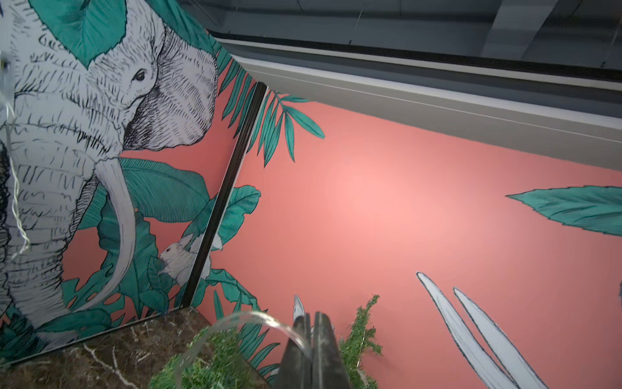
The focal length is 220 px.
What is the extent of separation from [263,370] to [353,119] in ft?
2.955

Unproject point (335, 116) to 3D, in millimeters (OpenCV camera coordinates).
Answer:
(101, -286, 801)

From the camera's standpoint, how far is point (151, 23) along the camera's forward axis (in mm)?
546

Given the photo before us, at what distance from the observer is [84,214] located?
1.879 feet

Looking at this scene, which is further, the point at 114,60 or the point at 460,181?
the point at 460,181

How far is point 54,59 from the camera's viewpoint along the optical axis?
1.456 feet

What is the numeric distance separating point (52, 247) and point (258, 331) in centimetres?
63.5

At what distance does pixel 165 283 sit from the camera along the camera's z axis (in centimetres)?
86.2

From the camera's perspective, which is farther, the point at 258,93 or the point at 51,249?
the point at 258,93

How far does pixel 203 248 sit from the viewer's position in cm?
94.8

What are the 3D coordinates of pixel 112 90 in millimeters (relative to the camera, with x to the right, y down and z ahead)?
(-476, -249, 530)

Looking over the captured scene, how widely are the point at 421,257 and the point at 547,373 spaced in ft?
1.093

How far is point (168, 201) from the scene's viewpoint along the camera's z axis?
754 mm

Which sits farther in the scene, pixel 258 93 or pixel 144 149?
pixel 258 93

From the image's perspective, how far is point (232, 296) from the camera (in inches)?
34.91

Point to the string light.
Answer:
(248, 314)

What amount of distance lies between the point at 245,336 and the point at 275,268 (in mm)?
273

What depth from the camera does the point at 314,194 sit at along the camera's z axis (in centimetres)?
79.8
